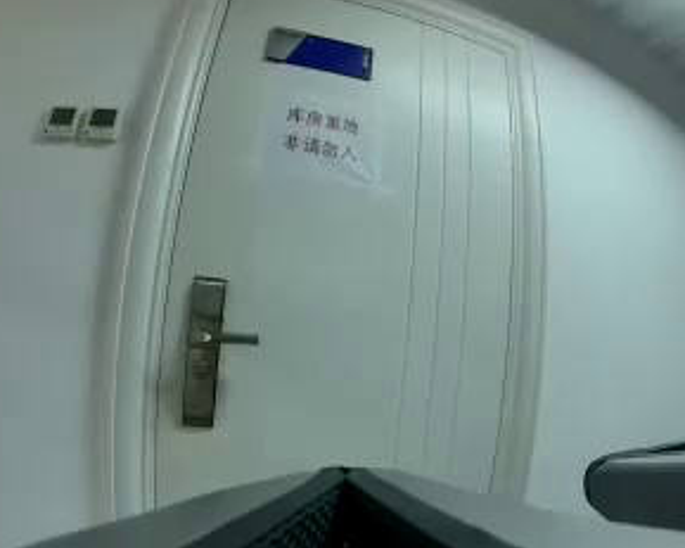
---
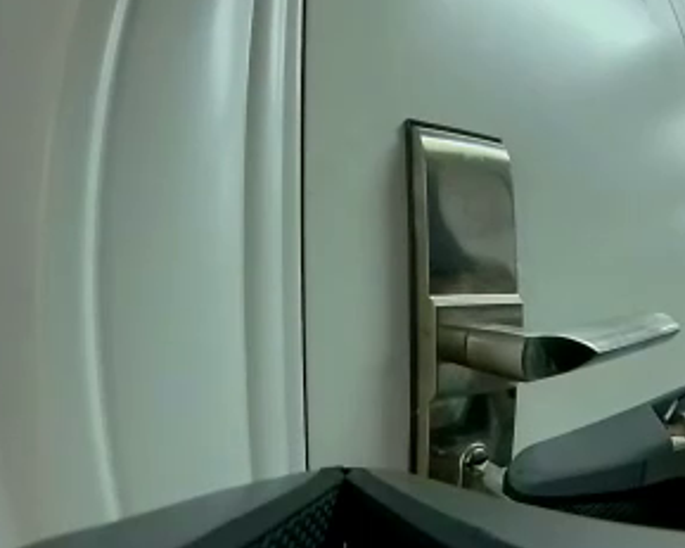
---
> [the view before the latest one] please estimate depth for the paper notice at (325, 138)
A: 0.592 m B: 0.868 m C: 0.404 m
B
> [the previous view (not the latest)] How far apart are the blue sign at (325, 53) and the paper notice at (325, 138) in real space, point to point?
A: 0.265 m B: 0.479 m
A
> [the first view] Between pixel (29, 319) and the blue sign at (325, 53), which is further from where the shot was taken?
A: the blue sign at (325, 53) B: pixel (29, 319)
A
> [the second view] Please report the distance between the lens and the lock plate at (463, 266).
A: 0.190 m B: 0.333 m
A
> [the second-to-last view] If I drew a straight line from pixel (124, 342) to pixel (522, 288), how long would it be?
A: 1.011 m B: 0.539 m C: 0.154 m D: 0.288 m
A
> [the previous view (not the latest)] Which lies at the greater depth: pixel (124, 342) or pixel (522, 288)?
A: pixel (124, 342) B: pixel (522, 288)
B
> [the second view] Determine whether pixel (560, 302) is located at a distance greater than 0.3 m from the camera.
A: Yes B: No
B
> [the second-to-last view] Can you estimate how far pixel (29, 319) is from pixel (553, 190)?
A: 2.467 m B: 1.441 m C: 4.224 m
B
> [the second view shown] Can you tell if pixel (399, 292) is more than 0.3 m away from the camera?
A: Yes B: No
B
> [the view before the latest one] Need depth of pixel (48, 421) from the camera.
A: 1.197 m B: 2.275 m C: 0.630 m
C
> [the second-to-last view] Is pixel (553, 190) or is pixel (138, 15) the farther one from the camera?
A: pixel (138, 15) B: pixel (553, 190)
B
